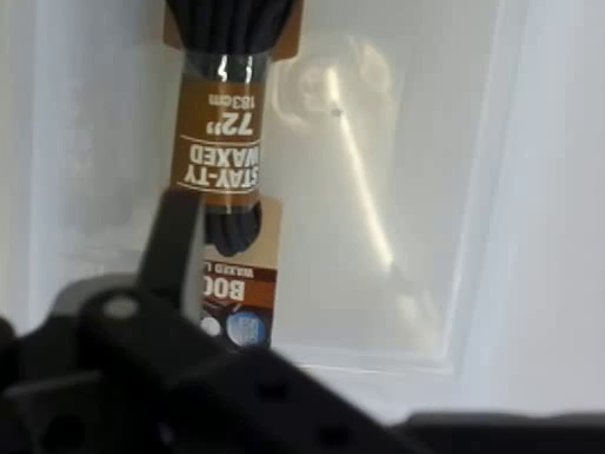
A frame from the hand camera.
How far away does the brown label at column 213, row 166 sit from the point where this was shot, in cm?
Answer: Around 28.9 centimetres
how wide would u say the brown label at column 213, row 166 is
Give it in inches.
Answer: Around 1.1 inches
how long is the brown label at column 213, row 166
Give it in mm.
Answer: Around 43 millimetres
